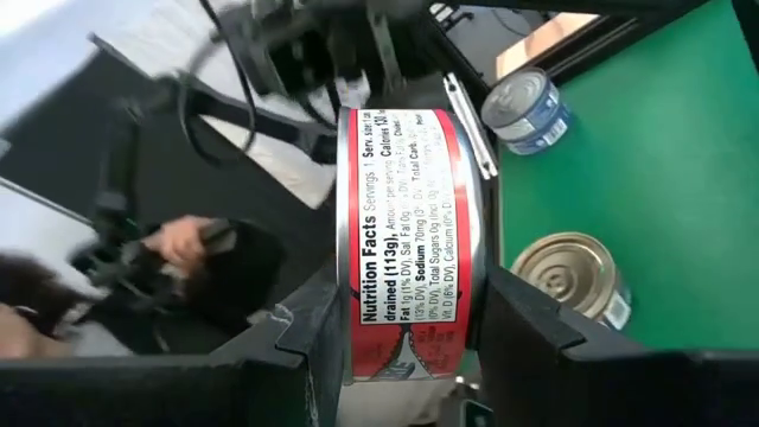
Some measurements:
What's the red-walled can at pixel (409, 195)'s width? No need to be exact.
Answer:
3 cm
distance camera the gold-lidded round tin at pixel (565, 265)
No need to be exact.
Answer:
30 cm
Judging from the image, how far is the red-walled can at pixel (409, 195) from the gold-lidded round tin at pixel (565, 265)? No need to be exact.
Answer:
26 cm
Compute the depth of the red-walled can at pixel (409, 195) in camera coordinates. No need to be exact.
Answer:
9 cm
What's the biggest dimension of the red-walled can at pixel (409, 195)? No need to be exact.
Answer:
7 cm
